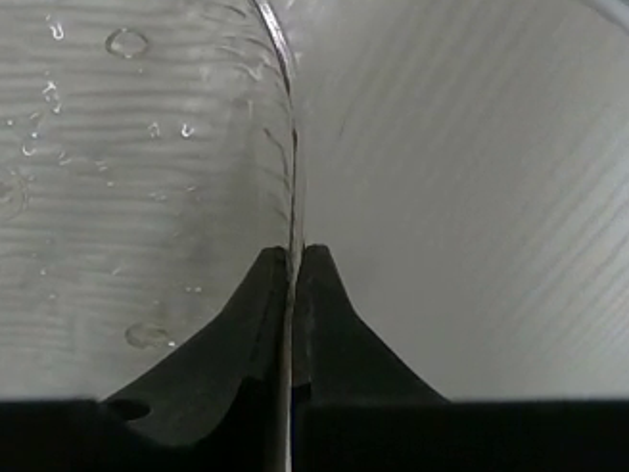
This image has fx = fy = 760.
What depth would a depth sensor at the camera report for the point at (257, 148)?
A: 10 centimetres
B: 34 centimetres
C: 23 centimetres
D: 15 centimetres
D
The point at (186, 313) to the point at (578, 81), how far?
A: 10 centimetres
B: 6 centimetres
A
Determine the distance from the point at (71, 350) to the point at (52, 273). (Unit: cm) A rough figure will do.
2 centimetres
I want to know how far the point at (553, 269) is from the camera.
A: 4 centimetres
B: 11 centimetres
C: 7 centimetres
D: 17 centimetres
D
